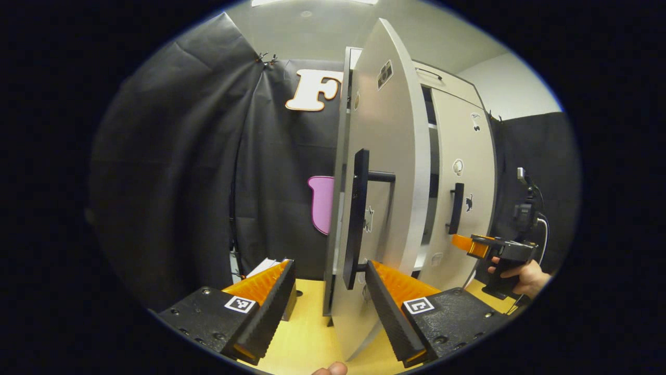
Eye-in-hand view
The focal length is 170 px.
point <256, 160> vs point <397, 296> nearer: point <397, 296>
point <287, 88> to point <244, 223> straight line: 70.1 cm
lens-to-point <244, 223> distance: 59.8 cm
